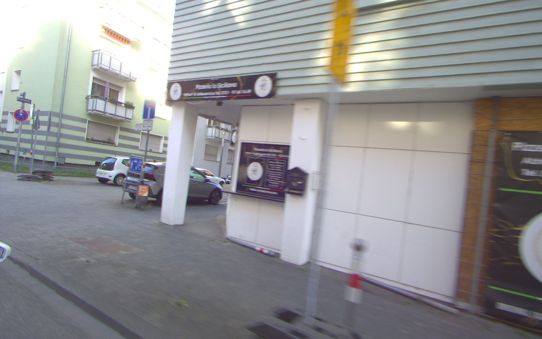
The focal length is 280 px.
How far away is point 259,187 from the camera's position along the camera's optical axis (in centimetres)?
600

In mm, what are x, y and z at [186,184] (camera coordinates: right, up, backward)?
(-2162, -169, -7009)

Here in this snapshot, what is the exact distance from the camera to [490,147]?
398 cm

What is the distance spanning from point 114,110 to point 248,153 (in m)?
16.0

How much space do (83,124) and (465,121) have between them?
20.3m

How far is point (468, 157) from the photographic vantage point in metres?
4.22

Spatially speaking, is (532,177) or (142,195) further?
(142,195)

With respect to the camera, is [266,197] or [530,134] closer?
[530,134]

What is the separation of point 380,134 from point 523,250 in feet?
8.10

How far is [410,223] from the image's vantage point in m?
4.57

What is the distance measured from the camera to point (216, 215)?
9269 mm

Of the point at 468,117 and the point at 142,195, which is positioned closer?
the point at 468,117

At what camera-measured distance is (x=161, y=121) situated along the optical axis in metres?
22.8

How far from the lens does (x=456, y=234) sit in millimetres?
4250

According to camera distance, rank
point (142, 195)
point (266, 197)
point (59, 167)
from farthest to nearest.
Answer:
point (59, 167) → point (142, 195) → point (266, 197)

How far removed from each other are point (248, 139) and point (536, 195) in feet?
15.9

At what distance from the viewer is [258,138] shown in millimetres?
6083

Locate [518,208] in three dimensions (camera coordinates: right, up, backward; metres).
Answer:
(3.24, -0.39, -3.66)

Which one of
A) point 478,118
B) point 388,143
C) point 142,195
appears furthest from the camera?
point 142,195

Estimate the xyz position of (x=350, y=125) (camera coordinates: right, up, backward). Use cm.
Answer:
(139, 87, -493)

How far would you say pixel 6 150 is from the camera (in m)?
18.9

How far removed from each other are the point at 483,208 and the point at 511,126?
116cm

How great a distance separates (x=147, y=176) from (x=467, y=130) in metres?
8.71
